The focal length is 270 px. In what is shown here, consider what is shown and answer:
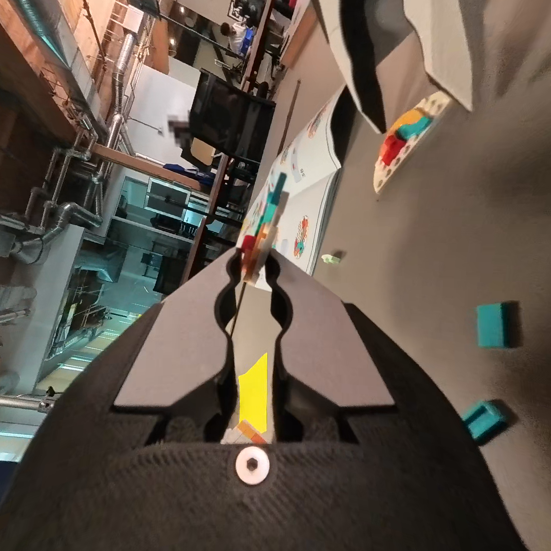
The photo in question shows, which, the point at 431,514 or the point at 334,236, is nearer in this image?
the point at 431,514

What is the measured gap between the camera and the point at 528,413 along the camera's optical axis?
93 millimetres

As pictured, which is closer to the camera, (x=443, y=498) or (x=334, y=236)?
(x=443, y=498)

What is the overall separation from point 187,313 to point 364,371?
2.20 inches

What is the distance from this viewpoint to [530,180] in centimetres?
11.3

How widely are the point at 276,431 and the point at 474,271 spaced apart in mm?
194

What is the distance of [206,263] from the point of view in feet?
10.615

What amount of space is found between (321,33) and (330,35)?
38.8 centimetres

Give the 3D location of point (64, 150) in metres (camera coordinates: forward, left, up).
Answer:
(4.073, 3.324, 1.956)

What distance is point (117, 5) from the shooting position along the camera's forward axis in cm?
475.8

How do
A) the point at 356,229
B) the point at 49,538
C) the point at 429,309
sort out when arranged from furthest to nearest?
the point at 356,229, the point at 429,309, the point at 49,538

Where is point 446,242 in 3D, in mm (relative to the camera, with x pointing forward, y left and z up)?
(139, -81, 16)

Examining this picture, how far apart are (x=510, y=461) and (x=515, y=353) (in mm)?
34

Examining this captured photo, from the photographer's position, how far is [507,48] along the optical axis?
0.139 metres

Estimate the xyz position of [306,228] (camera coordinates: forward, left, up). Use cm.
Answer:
(28.2, -3.0, 4.8)

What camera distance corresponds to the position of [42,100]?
10.621ft

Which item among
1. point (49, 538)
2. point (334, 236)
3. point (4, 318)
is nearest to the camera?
point (49, 538)

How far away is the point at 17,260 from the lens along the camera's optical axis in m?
4.067

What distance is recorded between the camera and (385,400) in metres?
0.068

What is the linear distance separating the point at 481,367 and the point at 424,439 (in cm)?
6.7

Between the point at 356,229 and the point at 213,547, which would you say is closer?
the point at 213,547

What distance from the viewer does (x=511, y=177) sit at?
120 mm

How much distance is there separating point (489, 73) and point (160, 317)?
7.48 inches
